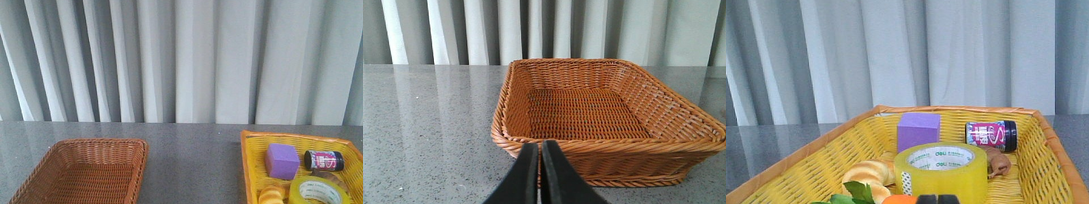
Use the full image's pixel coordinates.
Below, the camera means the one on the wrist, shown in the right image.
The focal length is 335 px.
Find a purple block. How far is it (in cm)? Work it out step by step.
Position in the image: (919, 130)
Edges: (897, 132), (939, 132)
Apparent size = 939 - 897 = 42 px
Actual size ≈ 6.2 cm
Depth = focal length × actual size / apparent size = 335 × 6.2 / 42 = 49.5 cm
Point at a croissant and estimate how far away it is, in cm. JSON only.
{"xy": [868, 175], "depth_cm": 38.0}
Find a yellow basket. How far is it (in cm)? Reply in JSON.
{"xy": [782, 170], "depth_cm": 33.3}
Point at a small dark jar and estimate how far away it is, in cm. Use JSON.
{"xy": [991, 135], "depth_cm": 51.1}
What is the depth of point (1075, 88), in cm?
73.6
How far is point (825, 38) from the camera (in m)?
0.725
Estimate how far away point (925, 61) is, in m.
0.748
